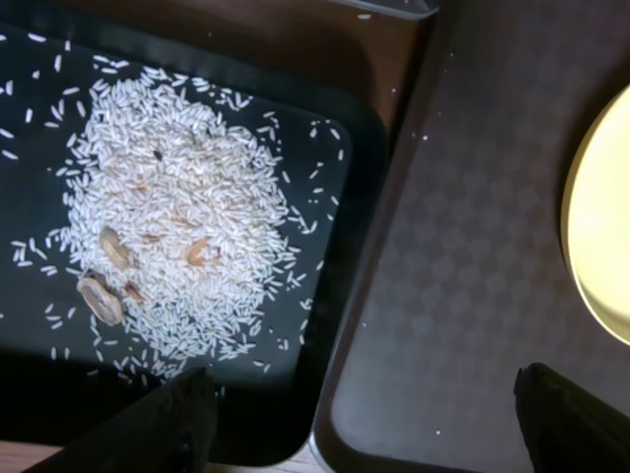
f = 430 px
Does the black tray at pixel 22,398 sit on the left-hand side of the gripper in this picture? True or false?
true
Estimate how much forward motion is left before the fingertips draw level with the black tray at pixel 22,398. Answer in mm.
83 mm
